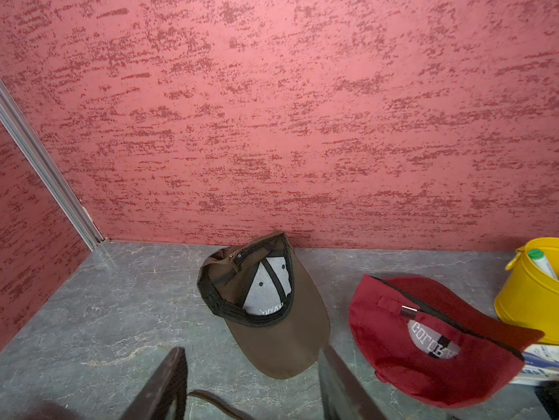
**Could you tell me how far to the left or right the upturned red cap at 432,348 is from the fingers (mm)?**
Right by 272 mm

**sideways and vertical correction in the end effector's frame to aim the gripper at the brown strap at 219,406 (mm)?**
Left by 50 mm, down by 312 mm

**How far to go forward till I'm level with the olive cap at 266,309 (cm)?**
About 29.8 cm

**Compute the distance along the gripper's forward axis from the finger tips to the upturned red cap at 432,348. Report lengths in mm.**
About 197 mm

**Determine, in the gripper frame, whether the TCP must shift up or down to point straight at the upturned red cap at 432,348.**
Down

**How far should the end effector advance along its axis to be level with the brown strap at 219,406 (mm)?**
About 156 mm

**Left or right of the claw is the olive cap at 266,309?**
Right

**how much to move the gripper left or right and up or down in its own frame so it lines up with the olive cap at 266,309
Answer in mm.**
Right by 26 mm, down by 273 mm

